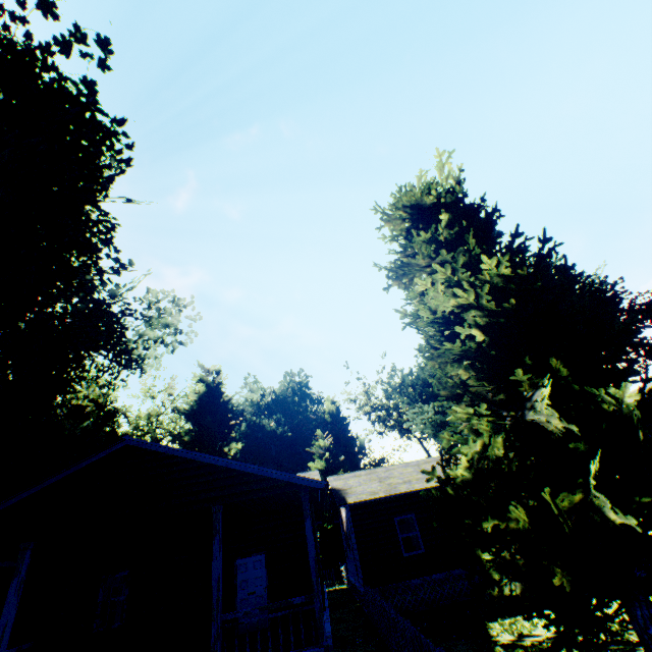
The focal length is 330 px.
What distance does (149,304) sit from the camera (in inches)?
978

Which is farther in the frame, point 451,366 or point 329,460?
point 329,460

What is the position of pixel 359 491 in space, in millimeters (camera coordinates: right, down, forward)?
(1712, 8561, 16859)

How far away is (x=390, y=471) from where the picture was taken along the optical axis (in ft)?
66.7

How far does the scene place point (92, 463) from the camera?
9.44 m

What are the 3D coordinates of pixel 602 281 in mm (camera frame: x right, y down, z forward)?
(30173, -4834, 35562)

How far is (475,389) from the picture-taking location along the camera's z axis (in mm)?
7887

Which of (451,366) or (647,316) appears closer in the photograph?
(451,366)

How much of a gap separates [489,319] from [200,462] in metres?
9.18

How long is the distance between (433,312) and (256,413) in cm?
6259

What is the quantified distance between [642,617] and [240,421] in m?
62.0

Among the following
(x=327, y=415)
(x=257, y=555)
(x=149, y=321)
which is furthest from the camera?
(x=327, y=415)

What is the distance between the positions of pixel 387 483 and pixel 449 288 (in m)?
13.2

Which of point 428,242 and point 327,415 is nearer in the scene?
point 428,242

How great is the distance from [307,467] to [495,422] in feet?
200

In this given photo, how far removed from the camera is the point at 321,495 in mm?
10461

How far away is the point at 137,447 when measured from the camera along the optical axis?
1012cm

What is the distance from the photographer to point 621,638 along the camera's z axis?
7715mm

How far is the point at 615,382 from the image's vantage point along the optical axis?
652 cm

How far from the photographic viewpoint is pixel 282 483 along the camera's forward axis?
961 cm

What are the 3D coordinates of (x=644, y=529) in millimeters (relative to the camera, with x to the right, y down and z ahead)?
(5436, 3470, 5566)

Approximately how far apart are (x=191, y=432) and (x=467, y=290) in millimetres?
34968

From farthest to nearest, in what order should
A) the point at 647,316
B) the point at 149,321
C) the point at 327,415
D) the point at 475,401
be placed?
the point at 327,415 > the point at 647,316 > the point at 149,321 > the point at 475,401
